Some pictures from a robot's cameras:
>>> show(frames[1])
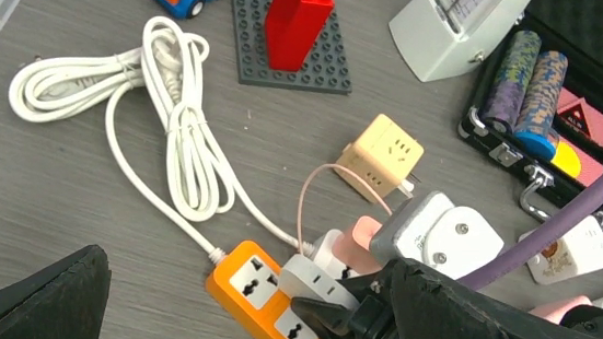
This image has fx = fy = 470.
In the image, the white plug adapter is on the right.
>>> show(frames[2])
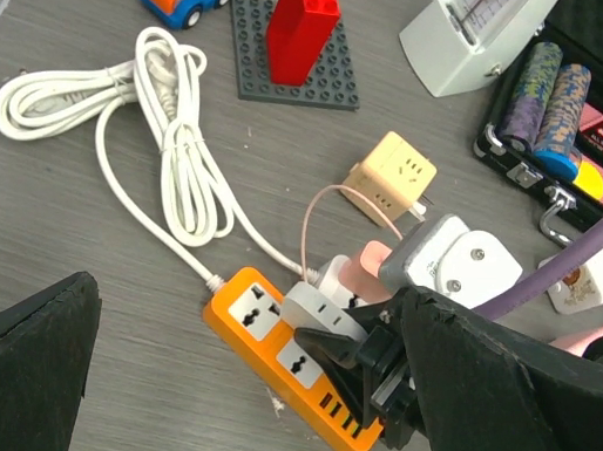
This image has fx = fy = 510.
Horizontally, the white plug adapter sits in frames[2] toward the right.
